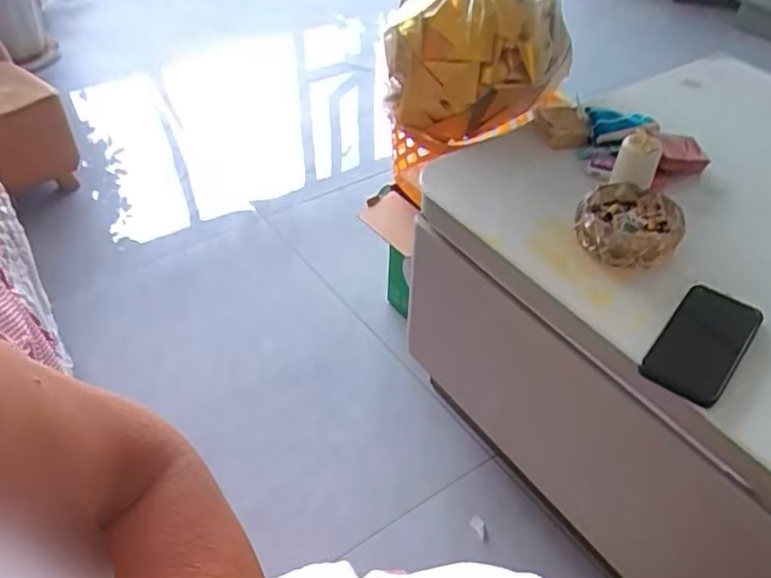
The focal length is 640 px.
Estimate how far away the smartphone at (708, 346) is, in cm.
64.5
